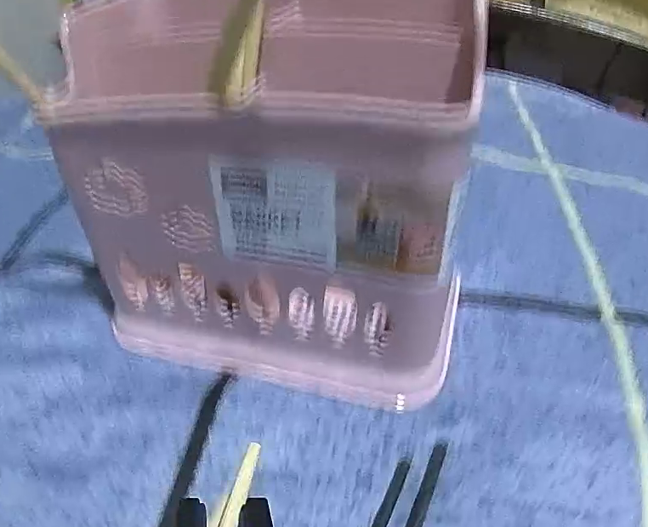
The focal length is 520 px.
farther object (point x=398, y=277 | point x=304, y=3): point x=304, y=3
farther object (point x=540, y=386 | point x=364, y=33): point x=540, y=386
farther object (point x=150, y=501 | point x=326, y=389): point x=326, y=389
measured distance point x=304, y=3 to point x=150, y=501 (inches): 8
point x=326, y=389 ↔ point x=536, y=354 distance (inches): 4
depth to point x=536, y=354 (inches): 8
